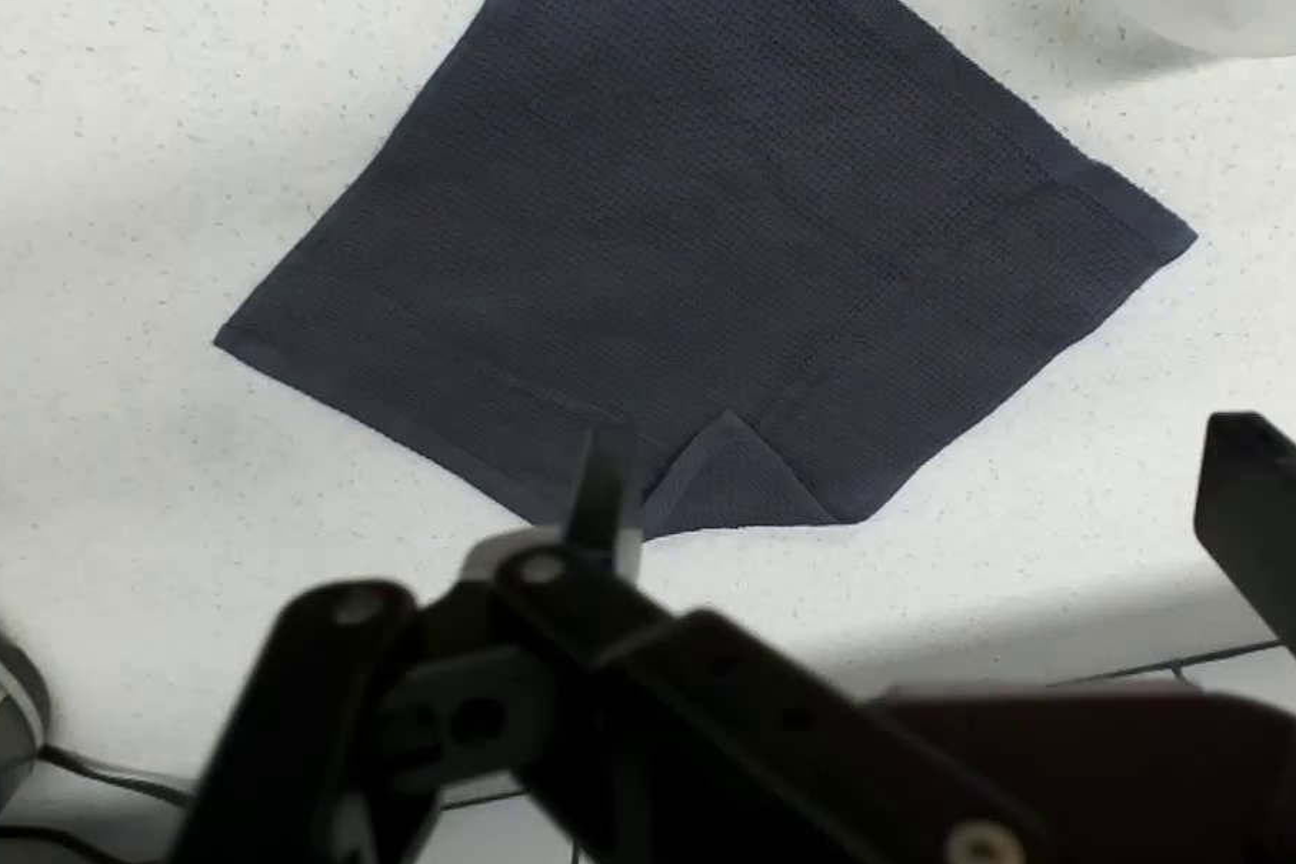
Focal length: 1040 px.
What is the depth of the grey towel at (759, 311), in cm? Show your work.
Physical size ≈ 33.1 cm
Opposite edges: (435, 74), (942, 445)
Size in the image = √((942 − 435)² + (445 − 74)²) = 628 px
Depth = focal length × physical size / size in the image = 1040 × 33.1 / 628 = 54.8 cm
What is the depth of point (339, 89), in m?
0.484
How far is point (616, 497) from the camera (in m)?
0.135
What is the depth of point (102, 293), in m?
0.533
